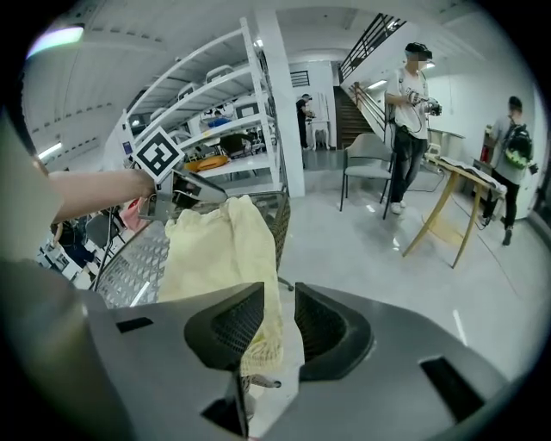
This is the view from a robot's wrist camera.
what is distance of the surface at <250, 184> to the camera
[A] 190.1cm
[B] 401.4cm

[A]

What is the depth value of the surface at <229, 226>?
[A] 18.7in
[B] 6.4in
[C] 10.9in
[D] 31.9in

[C]

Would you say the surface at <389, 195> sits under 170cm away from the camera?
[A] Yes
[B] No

[A]

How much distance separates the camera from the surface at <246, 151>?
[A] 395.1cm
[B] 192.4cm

[B]

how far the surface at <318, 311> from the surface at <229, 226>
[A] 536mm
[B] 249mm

[B]

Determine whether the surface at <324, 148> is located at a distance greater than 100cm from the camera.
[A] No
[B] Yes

[B]

